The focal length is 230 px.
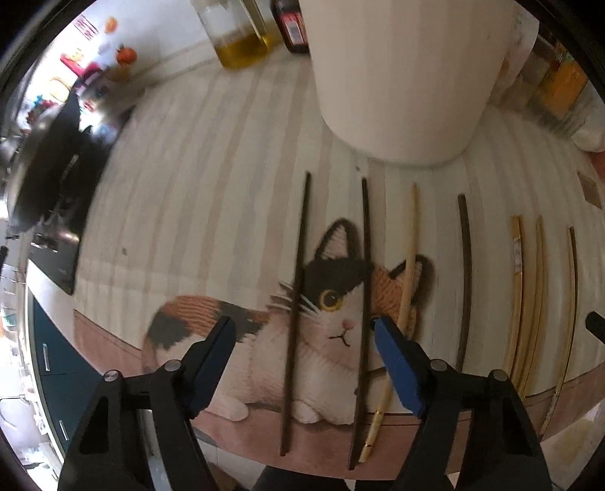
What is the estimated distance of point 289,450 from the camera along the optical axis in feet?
0.479

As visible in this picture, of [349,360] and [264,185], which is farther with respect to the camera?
[264,185]

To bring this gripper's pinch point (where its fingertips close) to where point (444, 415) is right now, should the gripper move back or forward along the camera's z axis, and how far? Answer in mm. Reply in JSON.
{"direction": "back", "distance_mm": 84}

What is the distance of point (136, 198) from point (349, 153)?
0.263 metres

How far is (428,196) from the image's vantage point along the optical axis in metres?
0.171

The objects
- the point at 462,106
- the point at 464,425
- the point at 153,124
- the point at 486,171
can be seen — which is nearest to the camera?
the point at 462,106

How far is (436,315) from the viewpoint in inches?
5.99

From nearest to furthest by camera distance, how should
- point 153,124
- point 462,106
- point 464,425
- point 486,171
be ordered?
point 462,106, point 464,425, point 486,171, point 153,124

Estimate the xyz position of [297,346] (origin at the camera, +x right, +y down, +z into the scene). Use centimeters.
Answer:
(-0.5, 6.7, 16.6)

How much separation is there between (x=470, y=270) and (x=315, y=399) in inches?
6.26

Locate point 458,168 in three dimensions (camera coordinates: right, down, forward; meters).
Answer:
(0.142, -0.082, 0.170)

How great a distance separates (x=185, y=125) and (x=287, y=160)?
17.5 cm

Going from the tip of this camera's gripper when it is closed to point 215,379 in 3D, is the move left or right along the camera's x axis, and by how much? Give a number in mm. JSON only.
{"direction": "left", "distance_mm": 36}

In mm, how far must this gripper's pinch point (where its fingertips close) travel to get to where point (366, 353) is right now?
63

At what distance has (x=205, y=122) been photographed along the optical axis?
238 mm

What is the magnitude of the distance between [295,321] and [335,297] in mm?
36

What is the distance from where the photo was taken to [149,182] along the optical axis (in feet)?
0.775

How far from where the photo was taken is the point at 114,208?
0.805ft

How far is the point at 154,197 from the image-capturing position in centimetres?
22.8

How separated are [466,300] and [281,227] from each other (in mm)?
163

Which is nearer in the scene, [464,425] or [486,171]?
[464,425]

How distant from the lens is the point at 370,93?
0.116m

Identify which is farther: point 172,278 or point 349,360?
point 172,278

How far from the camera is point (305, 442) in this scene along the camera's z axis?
146 millimetres

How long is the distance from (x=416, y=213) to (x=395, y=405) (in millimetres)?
154

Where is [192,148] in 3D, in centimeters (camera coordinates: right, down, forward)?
(-13.3, -12.8, 23.1)

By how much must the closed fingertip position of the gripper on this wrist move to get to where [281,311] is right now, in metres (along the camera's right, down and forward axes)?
(-0.018, 0.007, 0.043)
